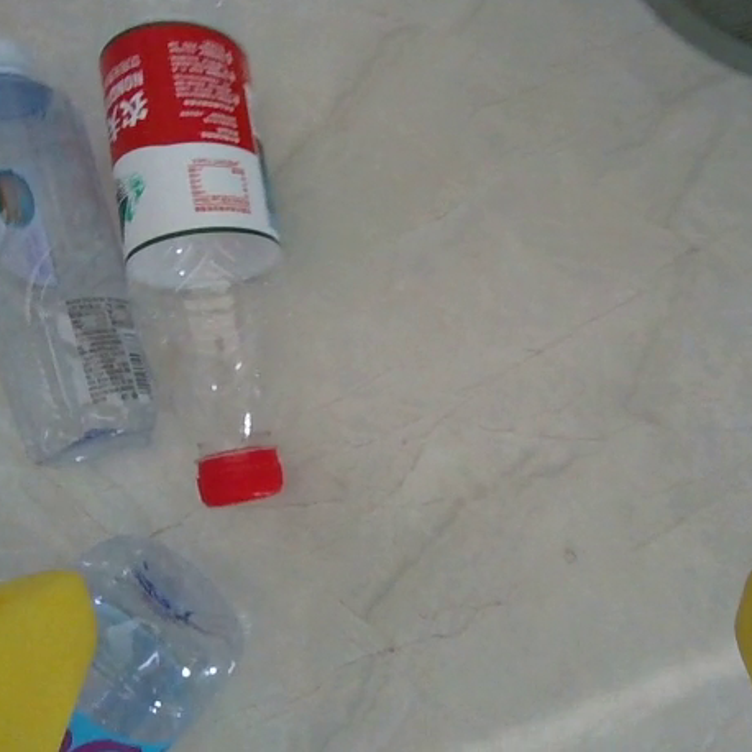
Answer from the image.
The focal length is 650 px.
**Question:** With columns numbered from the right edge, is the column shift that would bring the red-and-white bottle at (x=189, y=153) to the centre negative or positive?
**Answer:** negative

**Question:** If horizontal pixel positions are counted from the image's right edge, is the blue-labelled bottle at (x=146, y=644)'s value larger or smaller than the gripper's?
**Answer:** larger

